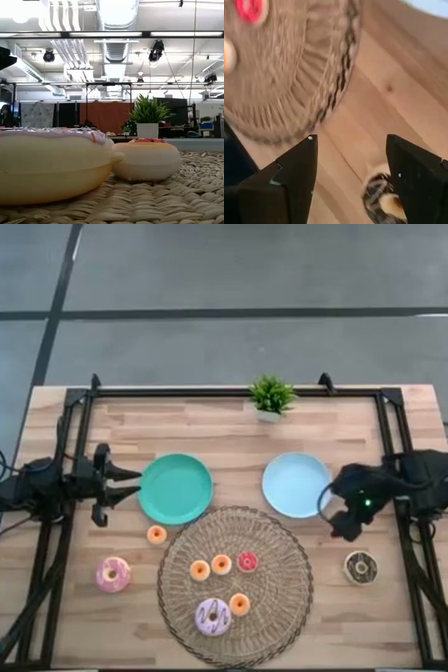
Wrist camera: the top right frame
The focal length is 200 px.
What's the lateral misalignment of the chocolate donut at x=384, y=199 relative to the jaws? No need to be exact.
4 centimeters right
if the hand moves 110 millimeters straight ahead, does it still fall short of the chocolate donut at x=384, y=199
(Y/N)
N
